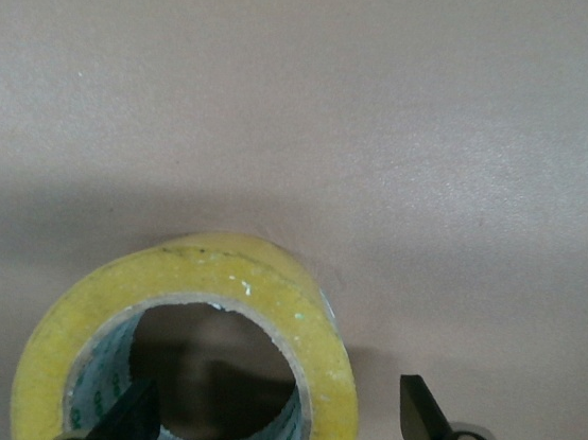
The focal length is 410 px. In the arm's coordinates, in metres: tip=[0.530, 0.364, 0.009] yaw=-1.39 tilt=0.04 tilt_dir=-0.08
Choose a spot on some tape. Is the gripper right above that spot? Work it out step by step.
Tape: at (72, 370)
Spot straight below the gripper: (280, 379)
Error right in the image ≈ -0.063 m
Error up in the image ≈ 0.021 m
Image right, in the arm's axes = (cos(yaw), sin(yaw)) = (cos(-1.39), sin(-1.39)) = (0.180, -0.984)
Image up, in the arm's axes = (-sin(yaw), cos(yaw)) = (0.984, 0.180)
Move = error right × image right + error up × image up = -0.063 × (0.180, -0.984) + 0.021 × (0.984, 0.180) = (0.009, 0.066) m
Goal = tip + move = (0.530, 0.364) + (0.009, 0.066) = (0.539, 0.430) m
Distance to move = √(0.009² + 0.066²) = 0.067 m
Lined up (within 0.02 m)? 0.067 ≥ 0.02, so no
